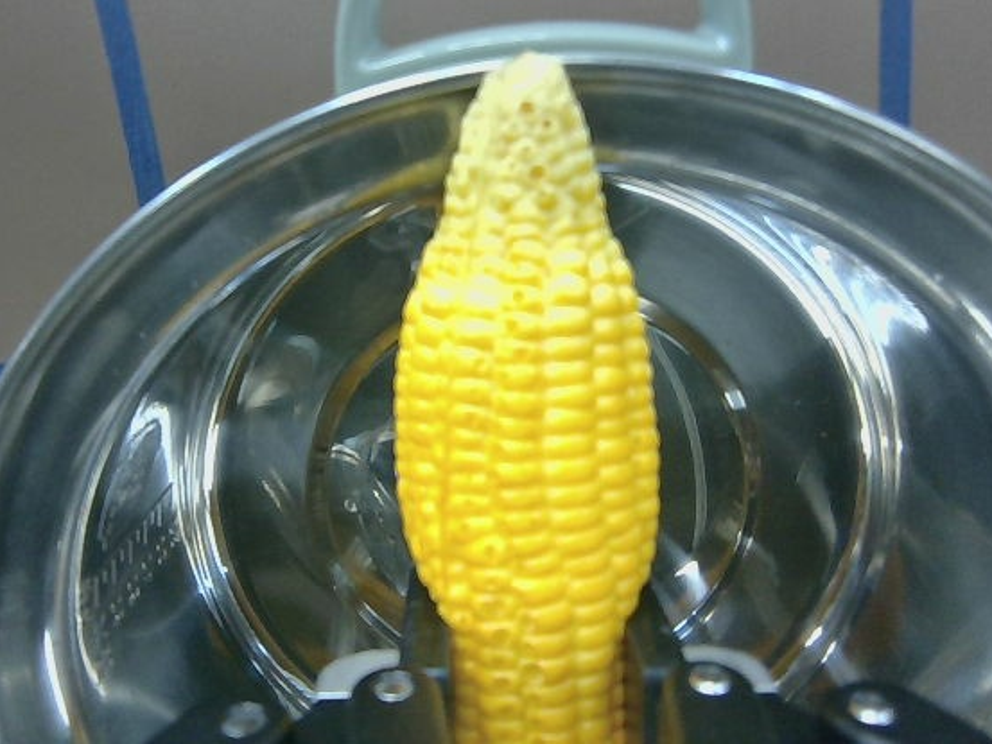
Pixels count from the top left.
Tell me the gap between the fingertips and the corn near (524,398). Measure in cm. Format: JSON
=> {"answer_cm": 5.0}
